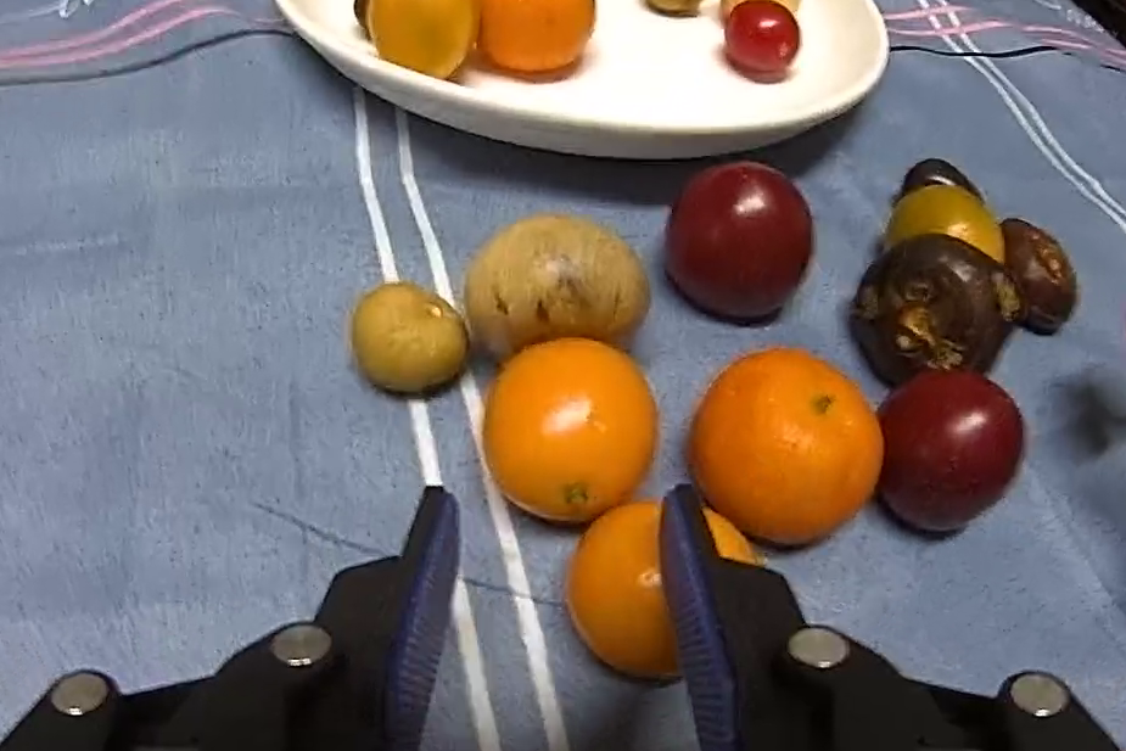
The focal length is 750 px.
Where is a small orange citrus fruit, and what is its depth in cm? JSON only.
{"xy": [571, 413], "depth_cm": 14.5}
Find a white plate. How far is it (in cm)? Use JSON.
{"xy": [653, 89], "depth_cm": 26.8}
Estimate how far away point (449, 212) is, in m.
0.220
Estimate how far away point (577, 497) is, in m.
0.145
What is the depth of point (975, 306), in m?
0.174
